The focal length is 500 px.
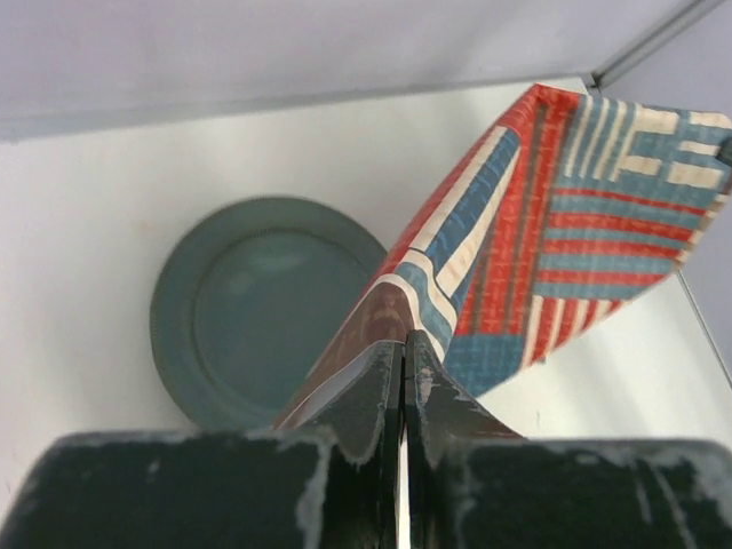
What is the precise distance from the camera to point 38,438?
0.34 metres

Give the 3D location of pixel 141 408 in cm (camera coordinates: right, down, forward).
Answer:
(-16.1, 9.7, 37.1)

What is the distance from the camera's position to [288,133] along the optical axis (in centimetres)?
49.1

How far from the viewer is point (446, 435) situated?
0.238ft

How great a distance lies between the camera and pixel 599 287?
13.27 inches

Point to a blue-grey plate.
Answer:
(252, 302)

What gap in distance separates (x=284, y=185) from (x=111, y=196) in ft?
0.47

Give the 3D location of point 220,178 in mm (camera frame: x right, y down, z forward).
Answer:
(-127, -84, 448)

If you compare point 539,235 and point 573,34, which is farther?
point 573,34

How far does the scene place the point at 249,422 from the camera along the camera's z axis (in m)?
0.39

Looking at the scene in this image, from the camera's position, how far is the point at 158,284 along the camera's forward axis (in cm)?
38.3

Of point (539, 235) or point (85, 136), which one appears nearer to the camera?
point (539, 235)

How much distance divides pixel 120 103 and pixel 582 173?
0.37 m

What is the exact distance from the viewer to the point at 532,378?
0.53m

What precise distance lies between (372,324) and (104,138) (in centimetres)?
37.0

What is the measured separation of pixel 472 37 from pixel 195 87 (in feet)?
0.97

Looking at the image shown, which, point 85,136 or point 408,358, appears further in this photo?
point 85,136

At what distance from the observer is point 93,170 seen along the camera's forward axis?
0.41 m
